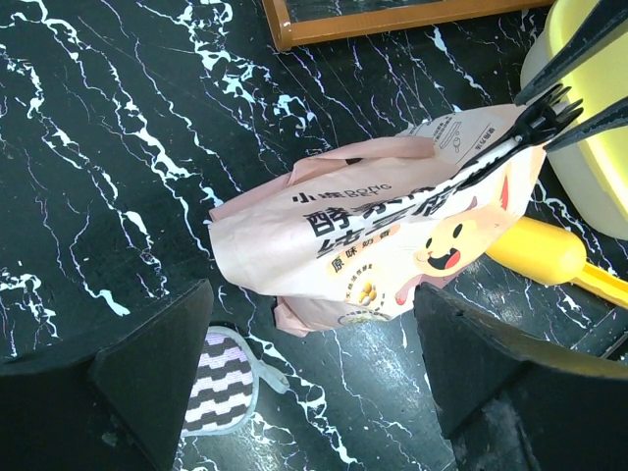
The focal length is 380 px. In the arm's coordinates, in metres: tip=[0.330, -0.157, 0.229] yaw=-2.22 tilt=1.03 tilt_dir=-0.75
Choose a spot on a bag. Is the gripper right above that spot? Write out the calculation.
Bag: at (337, 237)
Where the gripper would land: (290, 291)
Offset right in the image ≈ 0.020 m
Offset up in the image ≈ 0.028 m
Image right, in the arm's axes = (cos(yaw), sin(yaw)) = (cos(-2.22), sin(-2.22)) = (-0.605, -0.797)
Image up, in the arm's axes = (-sin(yaw), cos(yaw)) = (0.797, -0.605)
Move = offset right × image right + offset up × image up = 0.020 × (-0.605, -0.797) + 0.028 × (0.797, -0.605) = (0.010, -0.033) m
Goal = tip + move = (0.330, -0.157) + (0.010, -0.033) = (0.340, -0.190) m
Distance to move = √(0.010² + (-0.033)²) = 0.034 m
Lined up (within 0.02 m)? 0.034 ≥ 0.02, so no
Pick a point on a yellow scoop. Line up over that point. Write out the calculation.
Yellow scoop: at (544, 252)
Where the gripper would land: (290, 291)
Offset right in the image ≈ 0.263 m
Offset up in the image ≈ 0.044 m
Image right, in the arm's axes = (cos(yaw), sin(yaw)) = (cos(-2.22), sin(-2.22)) = (-0.605, -0.797)
Image up, in the arm's axes = (-sin(yaw), cos(yaw)) = (0.797, -0.605)
Move = offset right × image right + offset up × image up = 0.263 × (-0.605, -0.797) + 0.044 × (0.797, -0.605) = (-0.124, -0.236) m
Goal = tip + move = (0.330, -0.157) + (-0.124, -0.236) = (0.206, -0.393) m
Distance to move = √((-0.124)² + (-0.236)²) = 0.267 m
Lined up before moving (within 0.02 m)? 0.267 ≥ 0.02, so no
